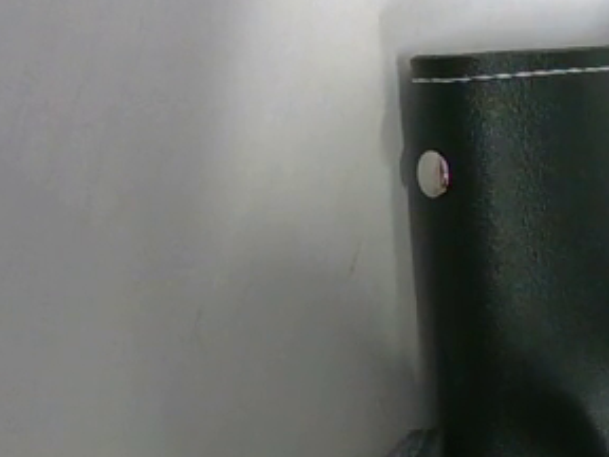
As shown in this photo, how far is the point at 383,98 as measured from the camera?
0.457 ft

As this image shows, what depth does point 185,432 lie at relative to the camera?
13.0 cm

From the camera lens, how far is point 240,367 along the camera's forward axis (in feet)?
0.435

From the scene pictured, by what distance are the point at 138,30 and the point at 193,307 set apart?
35mm

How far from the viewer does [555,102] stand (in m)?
0.136

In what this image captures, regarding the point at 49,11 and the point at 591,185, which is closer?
the point at 49,11

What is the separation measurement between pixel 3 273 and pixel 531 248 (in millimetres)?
72

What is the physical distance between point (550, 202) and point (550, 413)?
3.5cm

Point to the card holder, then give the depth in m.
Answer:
(597, 246), 0.143 m

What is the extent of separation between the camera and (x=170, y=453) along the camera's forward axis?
0.129 m

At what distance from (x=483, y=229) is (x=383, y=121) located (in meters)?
0.022

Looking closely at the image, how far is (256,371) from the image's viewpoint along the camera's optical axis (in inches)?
5.28

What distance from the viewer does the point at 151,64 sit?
123mm

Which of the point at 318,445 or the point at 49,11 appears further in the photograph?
the point at 318,445

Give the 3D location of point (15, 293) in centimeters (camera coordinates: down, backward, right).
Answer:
(0.8, -11.8, -3.3)

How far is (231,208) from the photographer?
130mm

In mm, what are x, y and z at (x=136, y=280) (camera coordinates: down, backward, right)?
(7, -124, -20)
